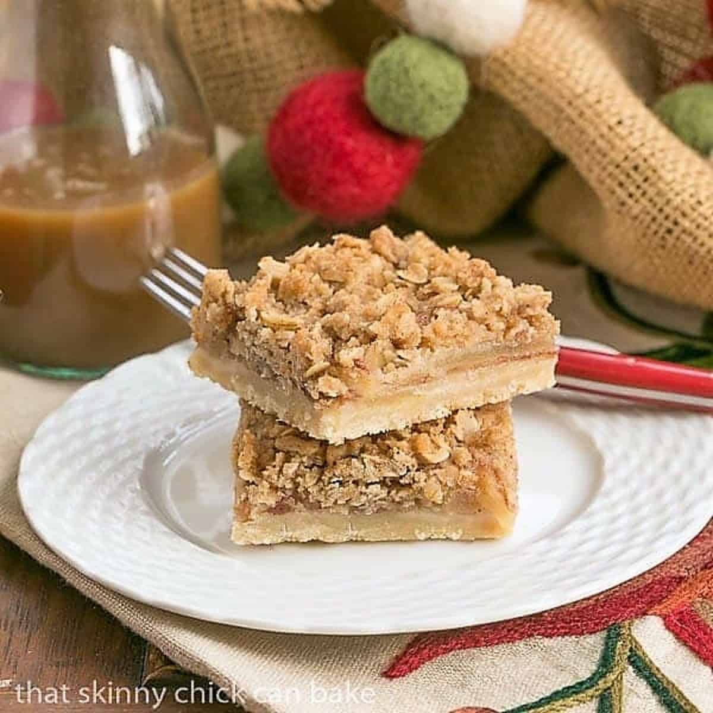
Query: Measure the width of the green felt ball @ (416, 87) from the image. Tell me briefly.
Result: 2.8 cm wide.
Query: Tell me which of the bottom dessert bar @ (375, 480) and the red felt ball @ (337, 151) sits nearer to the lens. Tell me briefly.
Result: Should be the bottom dessert bar.
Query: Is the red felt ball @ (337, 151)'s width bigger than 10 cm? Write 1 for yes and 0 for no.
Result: 0
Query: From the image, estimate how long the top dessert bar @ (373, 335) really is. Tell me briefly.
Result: I make the top dessert bar @ (373, 335) about 8.5 cm.
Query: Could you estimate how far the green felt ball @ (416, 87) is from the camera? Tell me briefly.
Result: The green felt ball @ (416, 87) sits about 54.4 cm away.
